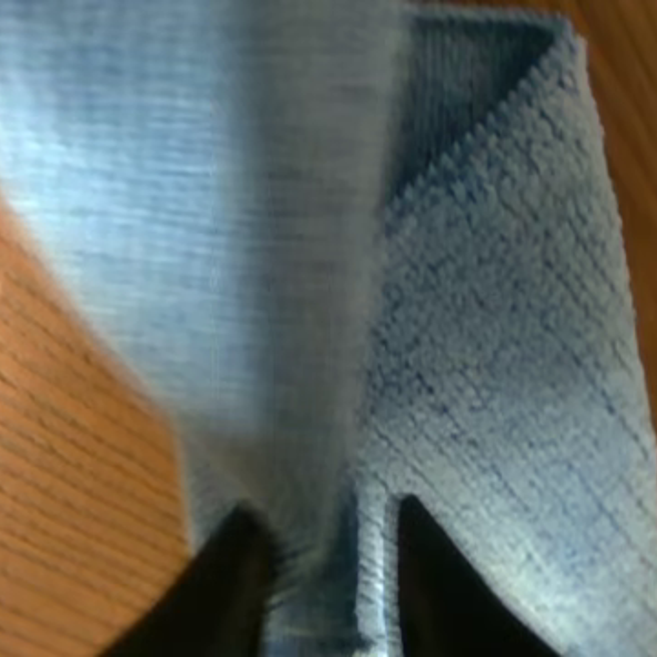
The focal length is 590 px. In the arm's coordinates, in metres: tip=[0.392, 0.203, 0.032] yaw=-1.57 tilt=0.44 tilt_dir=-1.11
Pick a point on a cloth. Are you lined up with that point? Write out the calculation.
Cloth: pixel (382, 353)
Where the gripper would land: (270, 471)
Offset right in the picture ≈ 0.028 m
Offset up in the picture ≈ 0.020 m
Picture right, in the arm's axes = (cos(yaw), sin(yaw)) = (cos(-1.57), sin(-1.57)) = (0.001, -1.000)
Picture up, in the arm's axes = (-sin(yaw), cos(yaw)) = (1.000, 0.001)
Move = offset right · picture right + offset up · picture up = 0.028 · (0.001, -1.000) + 0.020 · (1.000, 0.001) = (0.020, -0.028) m
New position = tip + move = (0.392, 0.203) + (0.020, -0.028) = (0.412, 0.175) m
Distance to move = √(0.020² + (-0.028)²) = 0.034 m
Lined up (within 0.02 m)? 0.034 ≥ 0.02, so no
